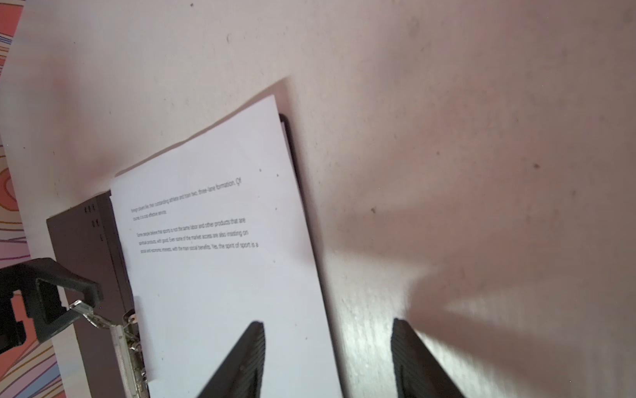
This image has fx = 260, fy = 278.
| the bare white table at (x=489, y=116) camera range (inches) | 2.9 |
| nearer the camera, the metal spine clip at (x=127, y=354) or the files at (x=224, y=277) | files |
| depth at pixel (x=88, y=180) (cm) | 28.0 |
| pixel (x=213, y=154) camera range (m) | 0.148 |
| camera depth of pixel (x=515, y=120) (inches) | 2.8 |
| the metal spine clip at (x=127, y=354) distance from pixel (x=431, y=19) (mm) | 314 |
